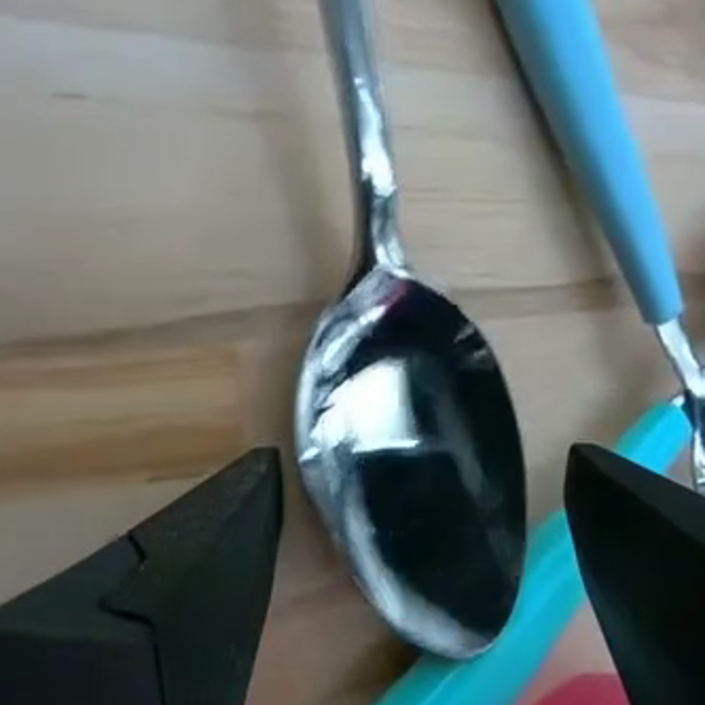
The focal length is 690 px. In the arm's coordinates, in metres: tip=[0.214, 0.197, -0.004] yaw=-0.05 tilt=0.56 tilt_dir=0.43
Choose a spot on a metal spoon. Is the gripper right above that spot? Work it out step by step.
Metal spoon: pixel (409, 452)
Going straight down, the gripper lands at: (425, 473)
Offset right in the picture ≈ -0.004 m
Offset up in the picture ≈ 0.005 m
Picture right, in the arm's axes = (cos(yaw), sin(yaw)) = (cos(-0.05), sin(-0.05)) = (0.999, -0.050)
Picture up, in the arm's axes = (-sin(yaw), cos(yaw)) = (0.050, 0.999)
Move = offset right × picture right + offset up × picture up = -0.004 × (0.999, -0.050) + 0.005 × (0.050, 0.999) = (-0.004, 0.005) m
Target = tip + move = (0.214, 0.197) + (-0.004, 0.005) = (0.210, 0.202) m
Length of the move = √((-0.004)² + 0.005²) = 0.006 m
Lined up (within 0.02 m)? 0.006 < 0.02, so yes
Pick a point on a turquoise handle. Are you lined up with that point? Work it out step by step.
Turquoise handle: pixel (602, 157)
Going straight down, the gripper lands at: (425, 473)
Offset right in the picture ≈ 0.040 m
Offset up in the picture ≈ 0.053 m
Picture right, in the arm's axes = (cos(yaw), sin(yaw)) = (cos(-0.05), sin(-0.05)) = (0.999, -0.050)
Picture up, in the arm's axes = (-sin(yaw), cos(yaw)) = (0.050, 0.999)
Move = offset right × picture right + offset up × picture up = 0.040 × (0.999, -0.050) + 0.053 × (0.050, 0.999) = (0.043, 0.051) m
Target = tip + move = (0.214, 0.197) + (0.043, 0.051) = (0.257, 0.248) m
Length of the move = √(0.043² + 0.051²) = 0.067 m
Lined up (within 0.02 m)? 0.067 ≥ 0.02, so no
